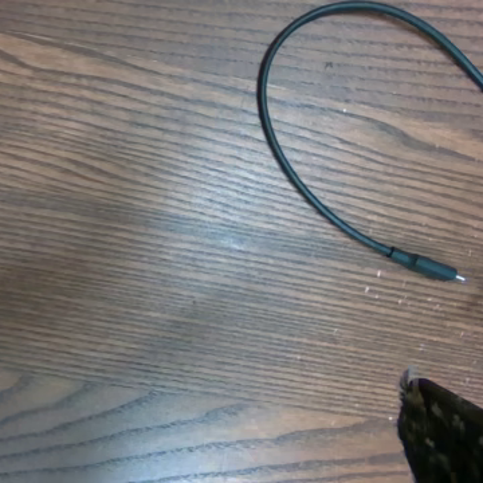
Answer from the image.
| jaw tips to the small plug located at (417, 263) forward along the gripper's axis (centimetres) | 13 |
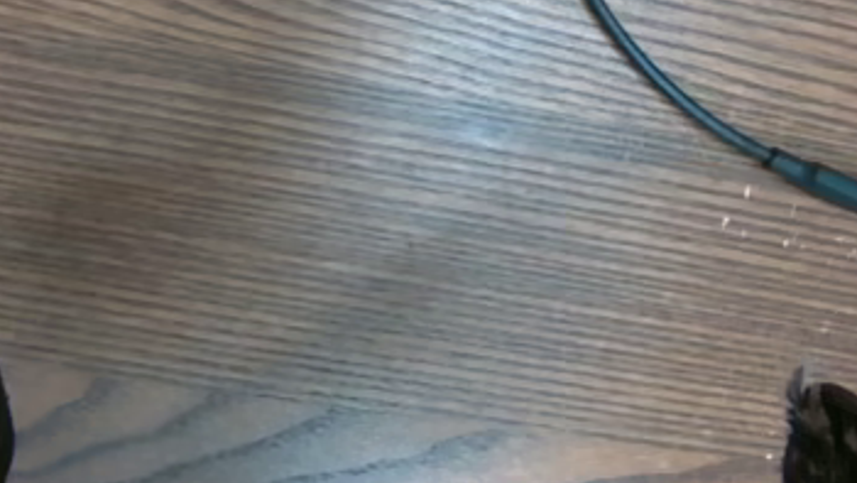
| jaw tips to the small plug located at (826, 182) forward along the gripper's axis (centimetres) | 13 |
